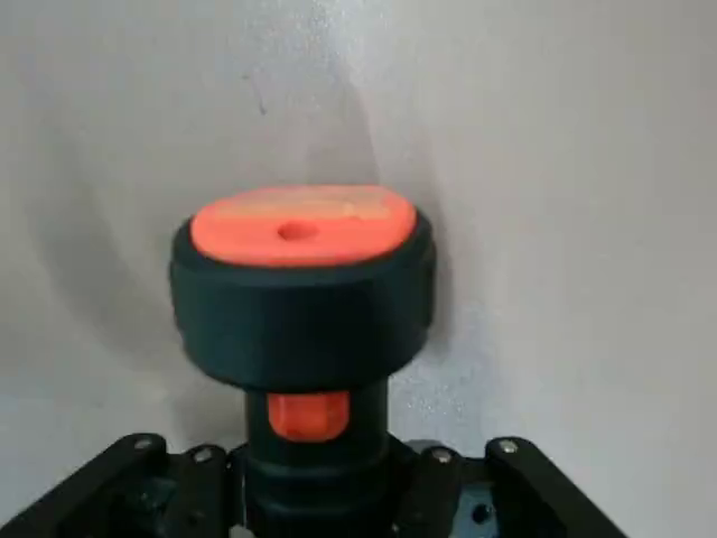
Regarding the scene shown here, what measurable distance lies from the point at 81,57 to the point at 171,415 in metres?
0.121

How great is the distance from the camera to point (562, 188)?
0.477 ft

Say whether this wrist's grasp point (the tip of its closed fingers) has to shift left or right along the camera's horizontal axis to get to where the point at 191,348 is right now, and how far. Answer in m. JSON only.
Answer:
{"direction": "left", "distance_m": 0.023}

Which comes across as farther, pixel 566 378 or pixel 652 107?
pixel 566 378

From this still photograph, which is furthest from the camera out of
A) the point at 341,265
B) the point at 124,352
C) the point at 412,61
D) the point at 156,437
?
the point at 124,352

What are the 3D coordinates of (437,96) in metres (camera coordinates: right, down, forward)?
(0.024, -0.055, 0.134)

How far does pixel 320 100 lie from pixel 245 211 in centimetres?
5.8

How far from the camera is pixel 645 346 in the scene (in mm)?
165

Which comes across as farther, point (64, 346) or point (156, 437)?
point (64, 346)

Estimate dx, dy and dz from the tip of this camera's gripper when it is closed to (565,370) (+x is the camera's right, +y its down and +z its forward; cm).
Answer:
(8.7, -1.4, 1.0)

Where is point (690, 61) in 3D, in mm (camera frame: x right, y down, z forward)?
(104, -67, 136)

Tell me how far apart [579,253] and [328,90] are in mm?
102

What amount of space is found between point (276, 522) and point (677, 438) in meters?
0.178

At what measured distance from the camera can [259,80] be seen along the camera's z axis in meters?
0.129

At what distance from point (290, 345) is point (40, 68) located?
120 millimetres

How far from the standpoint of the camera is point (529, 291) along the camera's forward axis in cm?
15.5

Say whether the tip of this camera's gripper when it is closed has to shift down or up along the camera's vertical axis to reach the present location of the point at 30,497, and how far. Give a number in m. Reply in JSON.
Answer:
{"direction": "down", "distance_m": 0.035}

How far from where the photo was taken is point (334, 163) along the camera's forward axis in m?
0.138

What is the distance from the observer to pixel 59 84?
0.415 feet

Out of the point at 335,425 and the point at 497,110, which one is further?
the point at 497,110

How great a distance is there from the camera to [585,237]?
0.151 meters

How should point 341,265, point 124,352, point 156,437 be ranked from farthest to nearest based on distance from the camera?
point 124,352 > point 156,437 > point 341,265

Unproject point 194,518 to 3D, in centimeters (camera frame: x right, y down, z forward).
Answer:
(-3.2, 4.7, 8.4)

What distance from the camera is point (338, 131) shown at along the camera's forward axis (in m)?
0.135

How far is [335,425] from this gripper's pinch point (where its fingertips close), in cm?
7.2

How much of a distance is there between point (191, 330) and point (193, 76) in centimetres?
8.8

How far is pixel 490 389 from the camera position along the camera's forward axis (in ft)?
0.545
